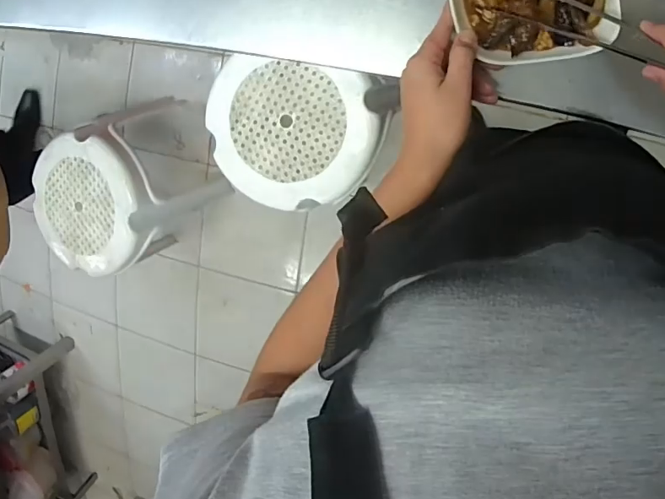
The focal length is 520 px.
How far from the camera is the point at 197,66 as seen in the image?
4.444ft

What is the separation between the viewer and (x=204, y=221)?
1500 millimetres

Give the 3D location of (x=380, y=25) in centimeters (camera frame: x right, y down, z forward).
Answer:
(4.1, -20.7, 45.0)

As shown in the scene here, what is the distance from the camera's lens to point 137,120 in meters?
1.37

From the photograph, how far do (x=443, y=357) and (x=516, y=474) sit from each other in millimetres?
55

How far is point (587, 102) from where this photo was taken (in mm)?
424

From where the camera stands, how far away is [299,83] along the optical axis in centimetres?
85.2

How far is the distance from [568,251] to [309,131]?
688 millimetres

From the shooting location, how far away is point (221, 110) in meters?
0.90

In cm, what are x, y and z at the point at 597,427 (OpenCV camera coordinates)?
(9.6, 7.1, 17.0)

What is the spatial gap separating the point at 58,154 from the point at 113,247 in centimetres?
23.1

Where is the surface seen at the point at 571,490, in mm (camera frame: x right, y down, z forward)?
(82, 91, 161)

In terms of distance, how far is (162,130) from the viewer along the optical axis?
138.2 cm

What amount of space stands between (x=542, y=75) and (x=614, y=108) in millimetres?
76

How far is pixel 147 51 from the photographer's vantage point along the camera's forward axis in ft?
4.29

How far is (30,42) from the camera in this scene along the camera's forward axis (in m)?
1.35
